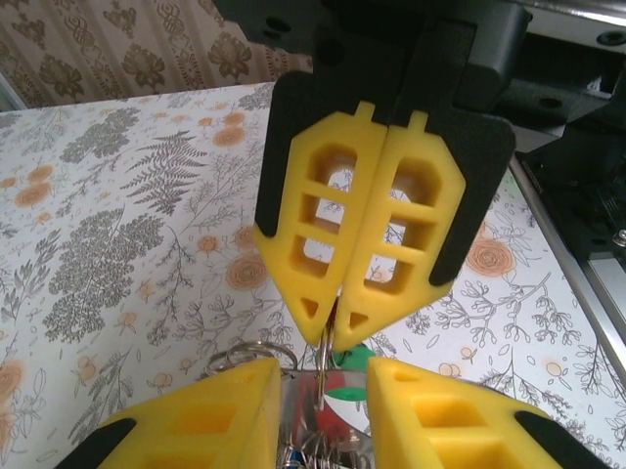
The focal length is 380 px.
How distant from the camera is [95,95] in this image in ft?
2.10

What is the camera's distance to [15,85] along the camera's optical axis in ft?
2.06

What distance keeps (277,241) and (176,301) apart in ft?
0.83

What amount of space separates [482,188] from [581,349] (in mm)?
242

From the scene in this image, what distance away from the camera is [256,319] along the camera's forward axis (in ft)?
0.98

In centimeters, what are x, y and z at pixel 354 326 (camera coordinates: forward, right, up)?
(10.3, 1.0, -2.5)

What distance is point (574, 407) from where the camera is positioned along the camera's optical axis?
0.23 m

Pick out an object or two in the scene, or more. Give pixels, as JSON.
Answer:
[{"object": "keyring", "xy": [325, 366]}, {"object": "green key", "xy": [367, 357]}]

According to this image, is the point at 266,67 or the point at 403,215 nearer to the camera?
the point at 403,215

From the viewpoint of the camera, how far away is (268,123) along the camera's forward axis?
3.45 inches

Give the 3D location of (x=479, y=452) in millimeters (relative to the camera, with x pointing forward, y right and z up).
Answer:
(60, 26, -34)

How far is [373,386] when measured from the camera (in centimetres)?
8.5

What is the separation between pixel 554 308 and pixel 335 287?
0.25m

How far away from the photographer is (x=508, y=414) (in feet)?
0.21

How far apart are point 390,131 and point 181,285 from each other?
291 mm

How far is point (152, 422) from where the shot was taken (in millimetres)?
64

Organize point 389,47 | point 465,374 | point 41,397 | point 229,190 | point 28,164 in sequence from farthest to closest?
point 28,164 > point 229,190 > point 41,397 > point 465,374 > point 389,47

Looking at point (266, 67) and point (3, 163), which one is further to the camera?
point (266, 67)
